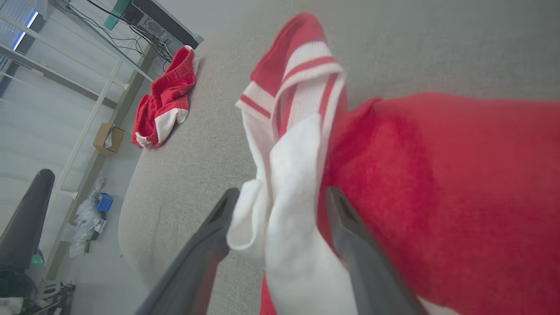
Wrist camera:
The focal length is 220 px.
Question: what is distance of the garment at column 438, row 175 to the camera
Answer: 91 mm.

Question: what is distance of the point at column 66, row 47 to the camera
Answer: 1533 mm.

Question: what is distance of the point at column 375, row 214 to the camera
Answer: 105 mm.

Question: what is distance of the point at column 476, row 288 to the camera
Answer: 76 mm.

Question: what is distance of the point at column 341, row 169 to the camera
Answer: 126 mm.

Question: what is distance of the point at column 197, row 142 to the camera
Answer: 274 mm.

